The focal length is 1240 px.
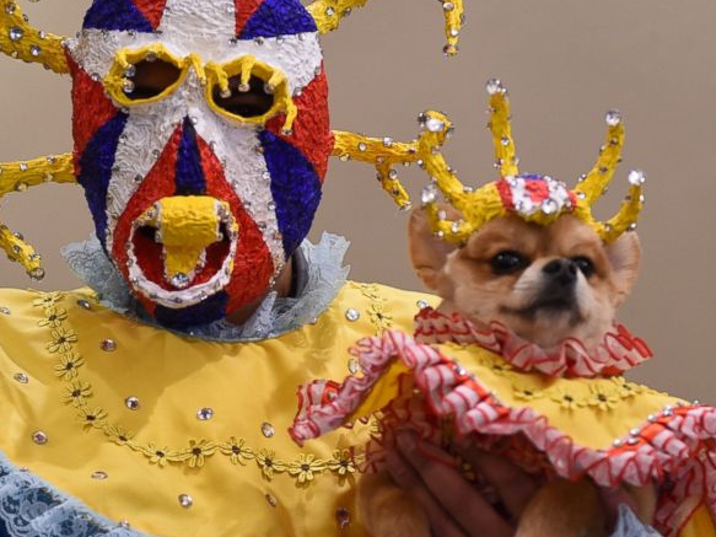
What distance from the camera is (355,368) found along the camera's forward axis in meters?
1.23

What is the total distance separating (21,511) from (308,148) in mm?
442

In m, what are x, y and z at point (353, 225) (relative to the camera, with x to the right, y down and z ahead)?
(-0.01, -0.06, 1.80)

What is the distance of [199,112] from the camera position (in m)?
1.16

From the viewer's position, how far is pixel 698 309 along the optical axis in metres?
1.61

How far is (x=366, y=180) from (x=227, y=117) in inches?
25.9

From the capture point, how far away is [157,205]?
1.12 m

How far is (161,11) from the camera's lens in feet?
3.88

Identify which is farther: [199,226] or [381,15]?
[381,15]

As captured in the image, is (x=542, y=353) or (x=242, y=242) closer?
(x=542, y=353)

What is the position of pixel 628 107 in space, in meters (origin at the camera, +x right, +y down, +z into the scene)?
(0.35, -0.21, 1.64)

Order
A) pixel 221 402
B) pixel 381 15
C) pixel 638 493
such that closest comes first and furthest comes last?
pixel 638 493
pixel 221 402
pixel 381 15

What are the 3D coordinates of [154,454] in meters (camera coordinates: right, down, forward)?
(-0.18, 0.17, 1.12)

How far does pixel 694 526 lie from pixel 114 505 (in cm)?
49

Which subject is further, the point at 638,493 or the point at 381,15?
the point at 381,15

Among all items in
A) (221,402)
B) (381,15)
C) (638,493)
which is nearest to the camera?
(638,493)

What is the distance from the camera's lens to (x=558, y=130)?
5.48 feet

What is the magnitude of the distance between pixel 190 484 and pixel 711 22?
927 mm

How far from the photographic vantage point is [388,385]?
1.05m

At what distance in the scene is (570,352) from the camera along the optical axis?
1.00m

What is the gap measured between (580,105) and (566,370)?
0.74 meters

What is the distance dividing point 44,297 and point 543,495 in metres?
0.58

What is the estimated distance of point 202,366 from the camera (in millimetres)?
1193
